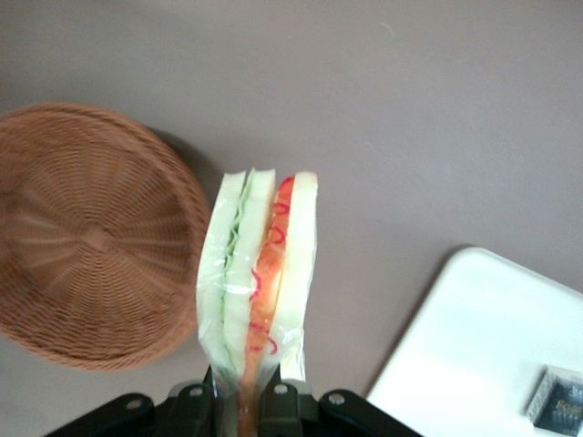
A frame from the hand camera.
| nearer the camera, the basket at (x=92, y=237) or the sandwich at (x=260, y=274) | the sandwich |
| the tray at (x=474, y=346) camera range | 43 centimetres |
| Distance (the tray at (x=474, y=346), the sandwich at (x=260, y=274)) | 40 centimetres |
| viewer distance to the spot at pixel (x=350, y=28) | 37 centimetres |
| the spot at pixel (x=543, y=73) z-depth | 37 centimetres |
